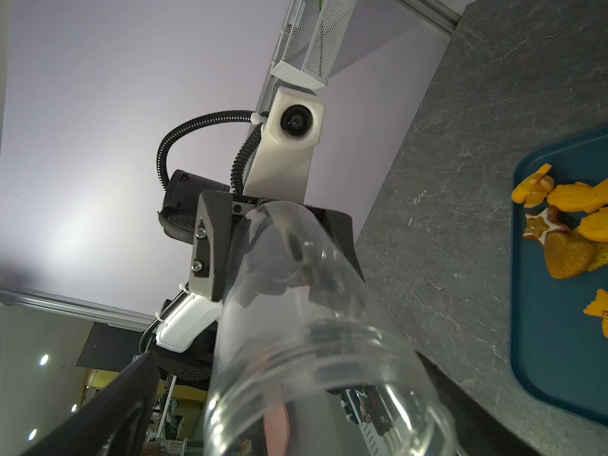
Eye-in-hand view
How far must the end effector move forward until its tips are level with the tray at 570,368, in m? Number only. 0.124
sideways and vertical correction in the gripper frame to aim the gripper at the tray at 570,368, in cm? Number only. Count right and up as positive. 31.8, -17.3
